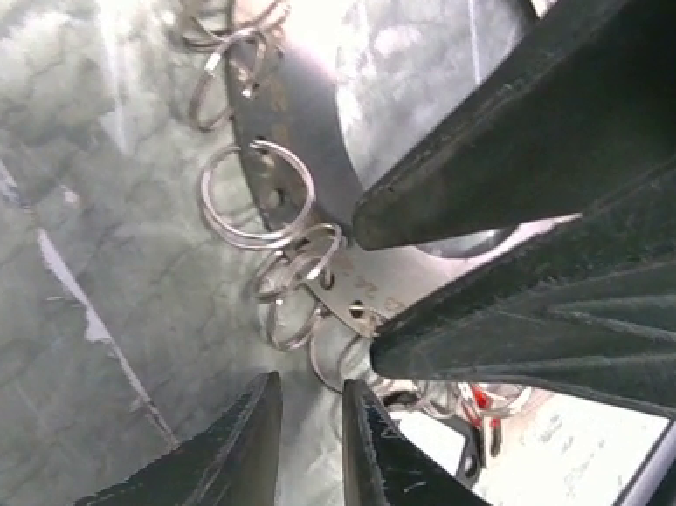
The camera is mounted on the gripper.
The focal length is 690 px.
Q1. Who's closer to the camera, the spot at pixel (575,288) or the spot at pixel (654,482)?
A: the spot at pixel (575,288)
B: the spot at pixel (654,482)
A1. A

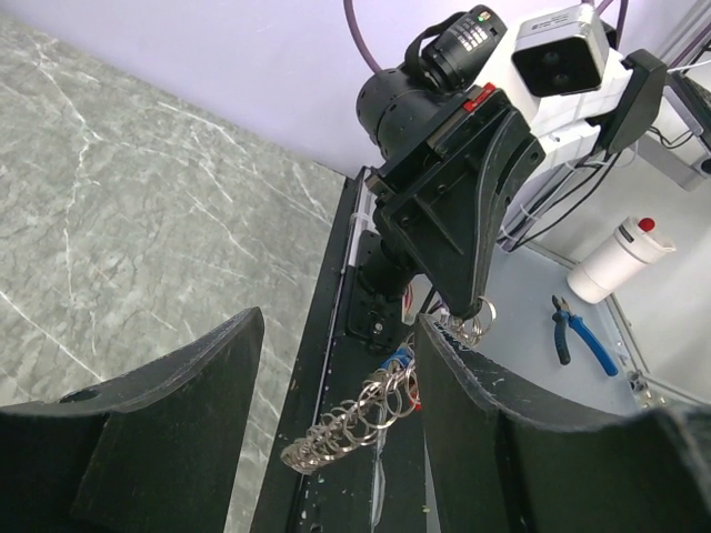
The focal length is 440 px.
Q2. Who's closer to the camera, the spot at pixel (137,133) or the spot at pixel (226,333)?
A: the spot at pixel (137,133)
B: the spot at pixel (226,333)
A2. B

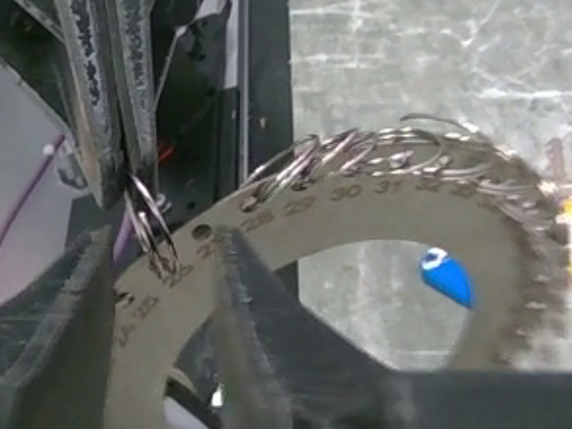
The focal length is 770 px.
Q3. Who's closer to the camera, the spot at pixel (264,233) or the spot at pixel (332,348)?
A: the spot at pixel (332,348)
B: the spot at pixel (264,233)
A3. A

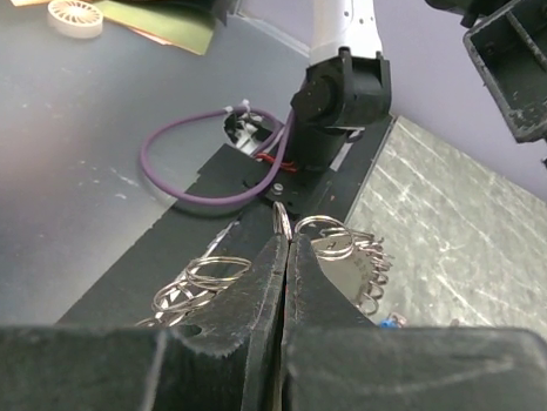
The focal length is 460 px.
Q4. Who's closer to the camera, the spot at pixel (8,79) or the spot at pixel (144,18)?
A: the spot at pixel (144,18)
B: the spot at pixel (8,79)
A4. B

